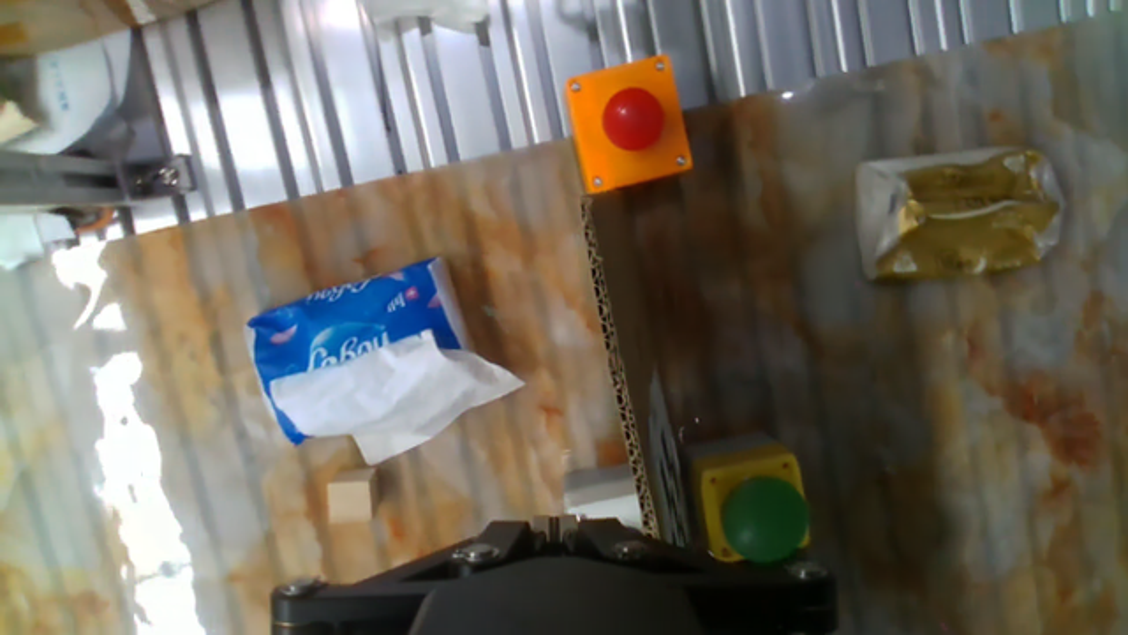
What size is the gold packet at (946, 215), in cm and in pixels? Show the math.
True size ≈ 14.9 cm
Opposite edges: (858, 225), (1062, 203)
Size in pixels = √((1062 - 858)² + (225 - 203)²) = 205 px
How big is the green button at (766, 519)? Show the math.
True size ≈ 5.9 cm
Opposite edges: (734, 488), (796, 549)
Size in pixels = √((796 - 734)² + (549 - 488)²) = 87 px
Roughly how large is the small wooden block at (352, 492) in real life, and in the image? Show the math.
True size ≈ 3.5 cm
Opposite edges: (352, 471), (352, 521)
Size in pixels = 521 - 471 = 50 px
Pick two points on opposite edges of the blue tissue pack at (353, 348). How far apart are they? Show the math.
True size ≈ 14.1 cm
Opposite edges: (263, 385), (455, 308)
Size in pixels = √((455 - 263)² + (385 - 308)²) = 207 px
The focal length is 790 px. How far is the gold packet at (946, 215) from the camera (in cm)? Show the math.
Depth = focal length × true size / size in pixels = 790 × 14.9 / 205 = 57.4 cm
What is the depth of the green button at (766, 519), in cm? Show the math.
Depth = focal length × true size / size in pixels = 790 × 5.9 / 87 = 53.6 cm
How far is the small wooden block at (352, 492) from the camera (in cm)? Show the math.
Depth = focal length × true size / size in pixels = 790 × 3.5 / 50 = 55.3 cm
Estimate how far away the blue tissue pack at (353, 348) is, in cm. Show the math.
Depth = focal length × true size / size in pixels = 790 × 14.1 / 207 = 53.8 cm
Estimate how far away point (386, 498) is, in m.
0.615
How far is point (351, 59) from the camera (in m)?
0.576
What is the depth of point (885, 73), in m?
0.604
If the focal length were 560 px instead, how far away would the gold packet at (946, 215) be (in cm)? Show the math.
Depth = focal length × true size / size in pixels = 560 × 14.9 / 205 = 40.7 cm
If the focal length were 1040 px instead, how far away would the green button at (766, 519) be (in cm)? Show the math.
Depth = focal length × true size / size in pixels = 1040 × 5.9 / 87 = 70.5 cm
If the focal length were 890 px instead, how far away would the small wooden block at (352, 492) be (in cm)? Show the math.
Depth = focal length × true size / size in pixels = 890 × 3.5 / 50 = 62.3 cm
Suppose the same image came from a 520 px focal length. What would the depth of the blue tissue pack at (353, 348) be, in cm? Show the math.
Depth = focal length × true size / size in pixels = 520 × 14.1 / 207 = 35.4 cm
